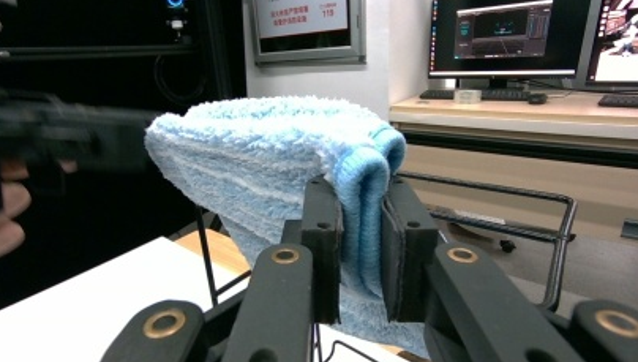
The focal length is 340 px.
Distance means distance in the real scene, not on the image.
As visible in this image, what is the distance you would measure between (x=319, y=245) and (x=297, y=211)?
0.05 metres

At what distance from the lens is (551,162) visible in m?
1.15

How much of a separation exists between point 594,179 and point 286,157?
1.33 meters

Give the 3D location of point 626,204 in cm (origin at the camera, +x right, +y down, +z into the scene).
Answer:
(97.4, 7.5, 106.4)

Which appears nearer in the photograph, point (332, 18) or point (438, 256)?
point (438, 256)

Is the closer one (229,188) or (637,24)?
(229,188)

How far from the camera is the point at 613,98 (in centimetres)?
115.9

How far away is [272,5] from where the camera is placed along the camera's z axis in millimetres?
1572

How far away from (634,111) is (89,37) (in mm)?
1847

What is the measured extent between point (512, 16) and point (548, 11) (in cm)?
12.9

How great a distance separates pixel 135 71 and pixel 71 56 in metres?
0.24

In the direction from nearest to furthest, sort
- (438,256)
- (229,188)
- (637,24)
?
1. (438,256)
2. (229,188)
3. (637,24)

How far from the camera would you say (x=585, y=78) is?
4.305ft

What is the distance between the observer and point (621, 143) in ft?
3.26

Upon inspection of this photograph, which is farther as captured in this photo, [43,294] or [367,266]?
[43,294]

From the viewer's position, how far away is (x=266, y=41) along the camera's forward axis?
1.67 meters

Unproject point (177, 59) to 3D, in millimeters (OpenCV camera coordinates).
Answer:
(-627, -541, 1524)

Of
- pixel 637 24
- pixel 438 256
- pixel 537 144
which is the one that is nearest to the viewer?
pixel 438 256

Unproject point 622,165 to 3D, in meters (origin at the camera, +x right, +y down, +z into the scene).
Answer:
(0.702, -0.037, 0.774)

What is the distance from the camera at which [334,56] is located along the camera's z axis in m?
1.47

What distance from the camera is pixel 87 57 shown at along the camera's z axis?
1207 millimetres

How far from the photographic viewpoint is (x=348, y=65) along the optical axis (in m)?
1.46

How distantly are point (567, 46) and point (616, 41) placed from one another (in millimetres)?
150
